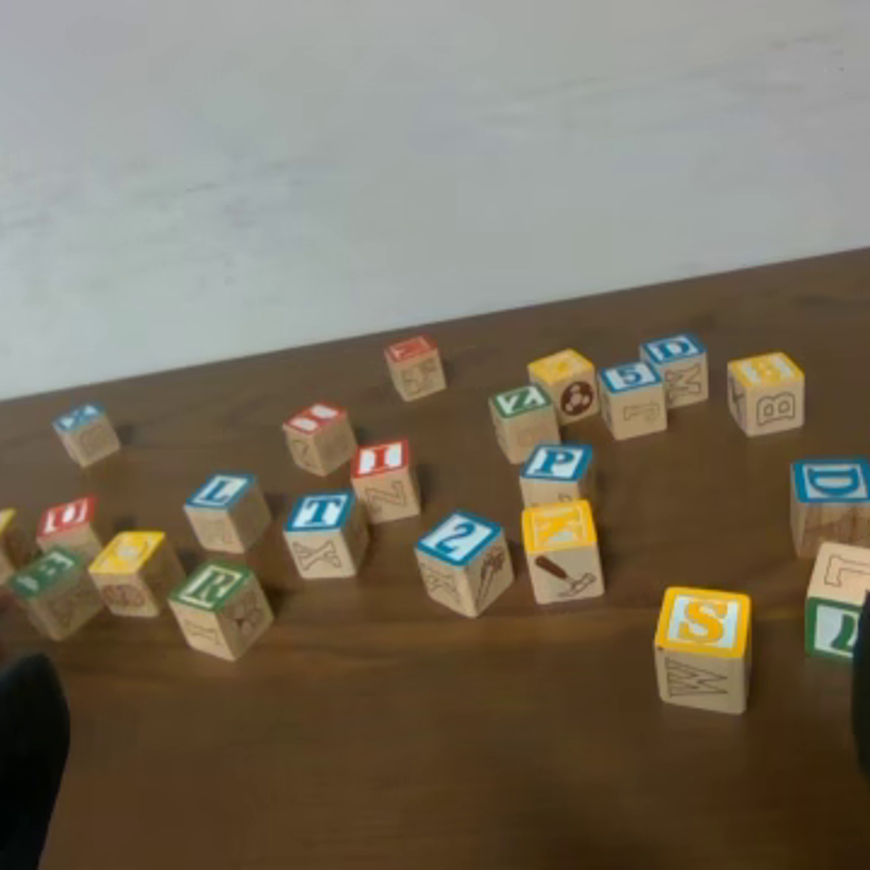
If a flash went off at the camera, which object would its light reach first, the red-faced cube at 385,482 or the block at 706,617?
the block

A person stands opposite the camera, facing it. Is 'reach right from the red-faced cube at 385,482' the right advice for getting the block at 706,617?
no

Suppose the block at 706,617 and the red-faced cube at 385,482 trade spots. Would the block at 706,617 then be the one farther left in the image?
yes

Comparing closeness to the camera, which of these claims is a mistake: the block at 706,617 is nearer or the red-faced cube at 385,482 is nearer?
the red-faced cube is nearer

